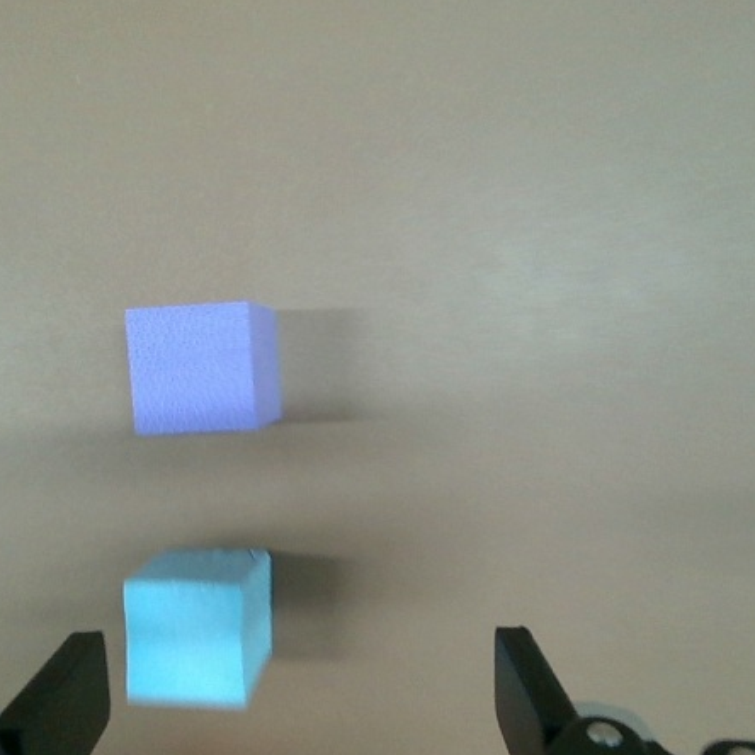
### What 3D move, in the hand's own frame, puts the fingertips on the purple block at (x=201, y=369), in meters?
Left: 0.055 m, up: 0.059 m, forward: 0.152 m.

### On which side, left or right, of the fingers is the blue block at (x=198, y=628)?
Left.

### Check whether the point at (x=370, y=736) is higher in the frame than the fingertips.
No.

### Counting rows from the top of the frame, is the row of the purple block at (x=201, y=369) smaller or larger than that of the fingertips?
Smaller.

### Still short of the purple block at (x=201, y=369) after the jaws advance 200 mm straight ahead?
No.

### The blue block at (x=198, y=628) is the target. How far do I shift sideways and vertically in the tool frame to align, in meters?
Left: 0.054 m, down: 0.055 m.

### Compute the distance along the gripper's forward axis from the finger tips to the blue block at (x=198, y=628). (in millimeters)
About 124 mm.

